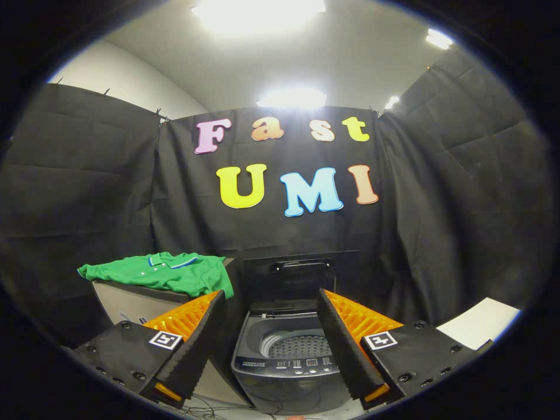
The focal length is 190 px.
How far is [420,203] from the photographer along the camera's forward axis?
0.908 metres

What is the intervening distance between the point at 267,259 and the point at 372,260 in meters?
0.871

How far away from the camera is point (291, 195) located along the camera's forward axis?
116.5 centimetres

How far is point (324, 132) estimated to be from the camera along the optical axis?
1237mm

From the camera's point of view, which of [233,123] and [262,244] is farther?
[233,123]

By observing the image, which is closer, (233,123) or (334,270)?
(334,270)

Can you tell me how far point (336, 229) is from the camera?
1.116 meters

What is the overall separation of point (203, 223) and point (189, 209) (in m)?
0.145

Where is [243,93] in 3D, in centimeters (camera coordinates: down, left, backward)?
(-205.1, 54.3, -236.9)

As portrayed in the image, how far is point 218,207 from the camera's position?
1.168 meters

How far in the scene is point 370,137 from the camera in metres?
1.241

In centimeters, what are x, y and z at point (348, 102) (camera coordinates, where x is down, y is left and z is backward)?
(-208.5, -115.6, -259.4)

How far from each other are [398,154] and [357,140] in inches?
12.52

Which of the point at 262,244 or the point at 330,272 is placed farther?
the point at 262,244

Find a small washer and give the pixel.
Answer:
(289, 361)

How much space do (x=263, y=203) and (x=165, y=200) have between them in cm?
64.6

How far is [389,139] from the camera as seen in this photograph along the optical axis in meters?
1.169

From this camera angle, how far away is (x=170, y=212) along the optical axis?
107.8cm
